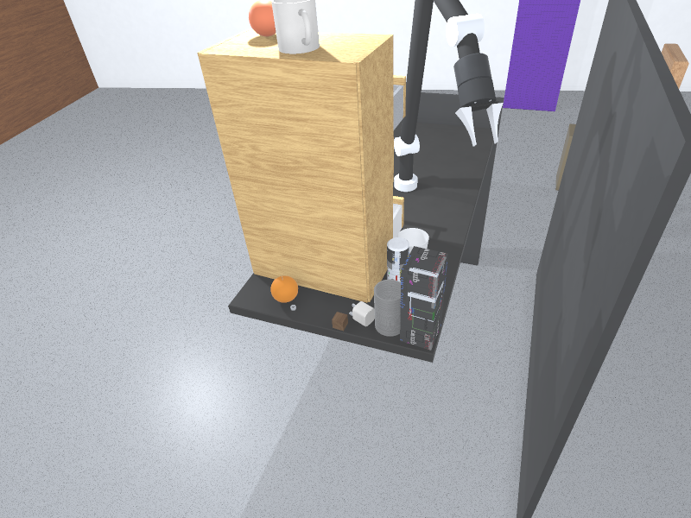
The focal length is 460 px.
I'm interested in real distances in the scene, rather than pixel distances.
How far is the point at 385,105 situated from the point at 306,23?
234 mm

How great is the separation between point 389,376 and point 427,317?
3.061 ft

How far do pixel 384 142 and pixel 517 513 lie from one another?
3.833 feet

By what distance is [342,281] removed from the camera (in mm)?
1113

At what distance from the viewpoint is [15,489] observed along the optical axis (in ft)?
5.104

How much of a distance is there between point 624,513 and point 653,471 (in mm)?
190

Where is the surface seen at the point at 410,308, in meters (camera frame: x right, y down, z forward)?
(0.135, 0.102, 0.947)

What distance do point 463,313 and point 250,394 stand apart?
973 millimetres

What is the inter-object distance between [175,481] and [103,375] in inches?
24.73

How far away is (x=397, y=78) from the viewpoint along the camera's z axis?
3.512 feet

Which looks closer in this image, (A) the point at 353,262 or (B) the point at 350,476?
(A) the point at 353,262

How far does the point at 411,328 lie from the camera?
3.225 ft

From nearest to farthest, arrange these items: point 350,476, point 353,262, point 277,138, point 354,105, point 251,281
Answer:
1. point 354,105
2. point 277,138
3. point 353,262
4. point 251,281
5. point 350,476

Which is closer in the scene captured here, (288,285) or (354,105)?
(354,105)

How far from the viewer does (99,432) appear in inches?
66.91

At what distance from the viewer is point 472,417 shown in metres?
1.650

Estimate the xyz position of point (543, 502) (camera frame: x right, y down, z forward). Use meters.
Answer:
(0.610, 0.751, 1.413)

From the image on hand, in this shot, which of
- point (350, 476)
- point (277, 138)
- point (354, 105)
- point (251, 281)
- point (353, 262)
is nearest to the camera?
point (354, 105)

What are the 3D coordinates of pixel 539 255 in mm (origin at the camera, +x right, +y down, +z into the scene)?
(975, -15, 2309)

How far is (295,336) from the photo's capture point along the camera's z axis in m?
2.002

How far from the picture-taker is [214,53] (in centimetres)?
87.0

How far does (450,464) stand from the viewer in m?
1.523
